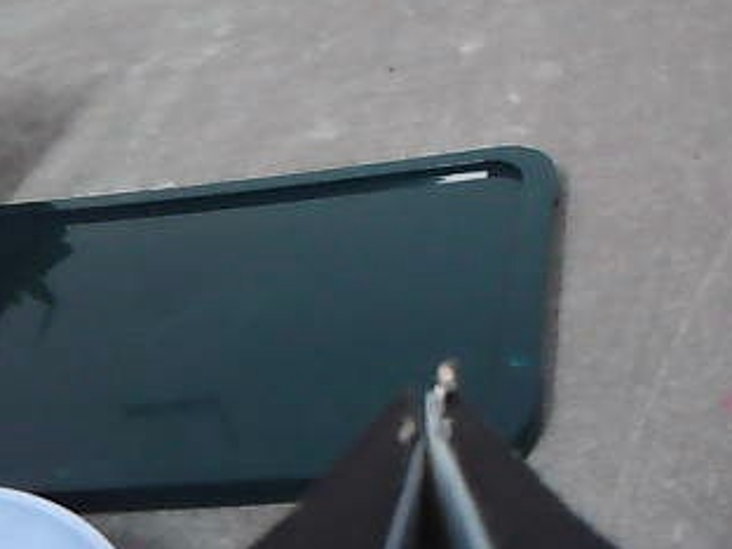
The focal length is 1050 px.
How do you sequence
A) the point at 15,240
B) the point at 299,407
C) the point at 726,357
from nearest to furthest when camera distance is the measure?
the point at 726,357
the point at 299,407
the point at 15,240

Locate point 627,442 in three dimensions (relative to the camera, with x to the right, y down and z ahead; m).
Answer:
(0.070, 0.045, 0.281)

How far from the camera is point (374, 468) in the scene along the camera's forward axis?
0.107 m

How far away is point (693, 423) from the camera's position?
28.0 cm

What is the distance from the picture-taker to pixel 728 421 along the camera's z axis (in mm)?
278

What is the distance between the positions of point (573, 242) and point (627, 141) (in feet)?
0.211

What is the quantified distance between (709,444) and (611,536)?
1.50 inches

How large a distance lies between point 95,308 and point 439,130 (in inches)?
6.15

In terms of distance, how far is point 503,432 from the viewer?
0.288 meters

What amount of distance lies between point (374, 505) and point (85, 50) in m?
0.568

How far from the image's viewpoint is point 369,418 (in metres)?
0.309

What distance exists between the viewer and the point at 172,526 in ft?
0.989

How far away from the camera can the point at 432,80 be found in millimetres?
479

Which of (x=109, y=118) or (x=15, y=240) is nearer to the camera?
(x=15, y=240)

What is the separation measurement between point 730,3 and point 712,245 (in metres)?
0.181

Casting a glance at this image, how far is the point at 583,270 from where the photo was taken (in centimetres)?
34.2

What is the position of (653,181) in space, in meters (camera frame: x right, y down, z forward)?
(0.103, -0.033, 0.373)

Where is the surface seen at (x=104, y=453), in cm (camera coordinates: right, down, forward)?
(-7.8, 5.4, 32.7)

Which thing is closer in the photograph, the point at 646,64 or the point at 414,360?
the point at 414,360

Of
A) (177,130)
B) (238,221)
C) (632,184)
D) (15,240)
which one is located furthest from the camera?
(177,130)

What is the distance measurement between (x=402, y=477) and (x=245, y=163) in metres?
0.366

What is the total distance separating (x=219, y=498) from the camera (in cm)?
30.4

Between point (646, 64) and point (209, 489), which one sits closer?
point (209, 489)
